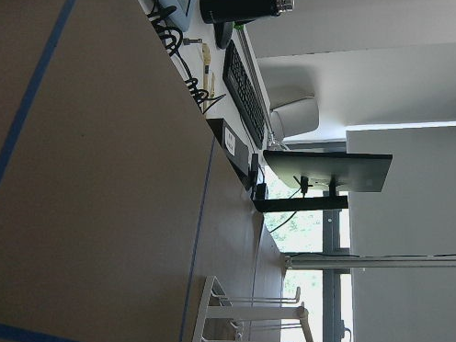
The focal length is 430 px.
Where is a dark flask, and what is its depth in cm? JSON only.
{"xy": [245, 5], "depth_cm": 103.2}
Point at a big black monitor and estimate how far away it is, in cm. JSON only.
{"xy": [333, 173], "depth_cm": 117.1}
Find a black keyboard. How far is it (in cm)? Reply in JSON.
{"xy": [236, 81], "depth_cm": 127.4}
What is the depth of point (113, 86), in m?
0.48
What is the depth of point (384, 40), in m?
2.31
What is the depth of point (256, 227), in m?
1.10
